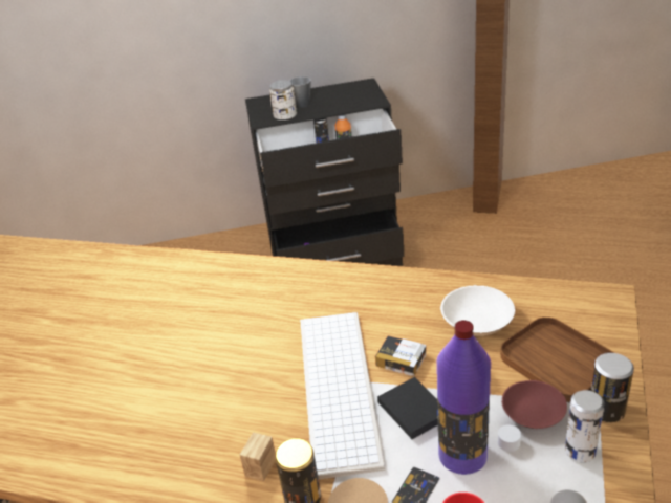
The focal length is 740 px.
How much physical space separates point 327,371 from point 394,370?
139 mm

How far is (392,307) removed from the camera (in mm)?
1711

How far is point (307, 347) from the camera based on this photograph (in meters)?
1.601

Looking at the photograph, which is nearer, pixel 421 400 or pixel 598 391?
pixel 598 391

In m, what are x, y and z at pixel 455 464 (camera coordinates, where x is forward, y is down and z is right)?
(1.309, 0.375, 0.211)

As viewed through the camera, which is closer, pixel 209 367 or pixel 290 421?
pixel 290 421

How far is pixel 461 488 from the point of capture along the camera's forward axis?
129.5cm

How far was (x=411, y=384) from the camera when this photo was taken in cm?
148.1

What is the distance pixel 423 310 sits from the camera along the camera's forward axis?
1.692 meters

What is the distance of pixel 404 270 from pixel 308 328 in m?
0.309

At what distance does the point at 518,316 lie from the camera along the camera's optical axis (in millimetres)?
1645

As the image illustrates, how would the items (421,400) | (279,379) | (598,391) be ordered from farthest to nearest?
1. (279,379)
2. (421,400)
3. (598,391)

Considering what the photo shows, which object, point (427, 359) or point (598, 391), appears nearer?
point (598, 391)

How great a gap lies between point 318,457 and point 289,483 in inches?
5.08

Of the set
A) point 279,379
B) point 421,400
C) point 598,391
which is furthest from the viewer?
point 279,379

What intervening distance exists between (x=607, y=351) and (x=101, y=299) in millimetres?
1182

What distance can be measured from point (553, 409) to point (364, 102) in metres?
1.765

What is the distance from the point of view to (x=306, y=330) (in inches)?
64.83

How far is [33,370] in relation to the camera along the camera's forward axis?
5.413ft

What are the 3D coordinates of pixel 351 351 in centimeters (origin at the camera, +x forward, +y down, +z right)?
(158.2, 21.3, 3.5)

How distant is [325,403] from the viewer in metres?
1.463

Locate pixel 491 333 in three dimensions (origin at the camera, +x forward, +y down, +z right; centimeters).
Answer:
(157.1, 17.4, 32.9)

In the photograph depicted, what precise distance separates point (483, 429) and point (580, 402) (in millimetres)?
167
